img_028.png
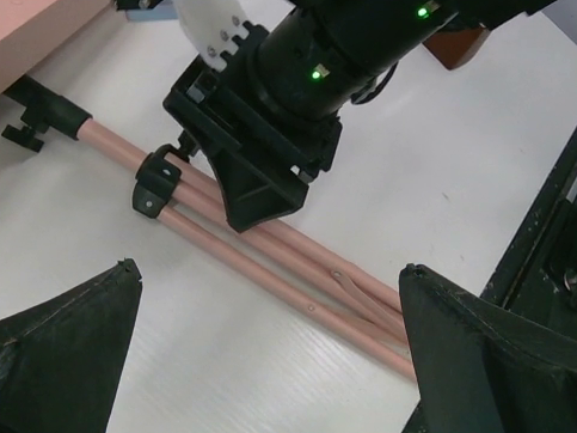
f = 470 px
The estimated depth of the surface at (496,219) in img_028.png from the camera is 50.9 cm.
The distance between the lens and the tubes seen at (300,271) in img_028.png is 40.2 cm.
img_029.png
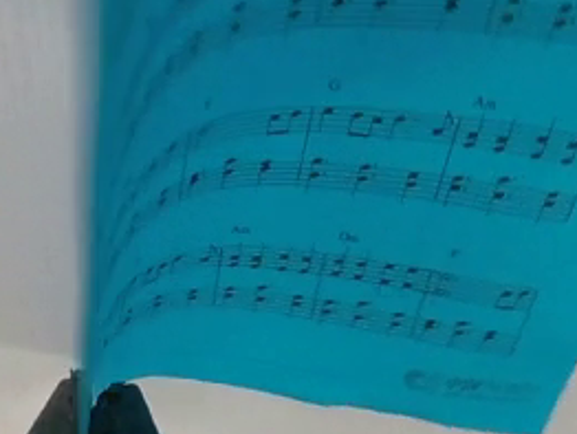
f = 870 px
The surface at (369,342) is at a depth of 23.6 cm.
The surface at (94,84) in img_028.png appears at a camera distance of 40.9 cm.
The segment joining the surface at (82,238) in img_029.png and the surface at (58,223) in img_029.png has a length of 0.8 cm.
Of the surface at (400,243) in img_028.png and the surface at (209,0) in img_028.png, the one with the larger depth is the surface at (400,243) in img_028.png.
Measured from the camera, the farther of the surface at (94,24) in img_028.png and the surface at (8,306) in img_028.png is the surface at (94,24) in img_028.png.
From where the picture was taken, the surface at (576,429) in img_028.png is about 6.0 cm away.
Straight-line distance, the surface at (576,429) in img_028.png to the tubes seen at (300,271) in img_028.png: 34.4 cm.
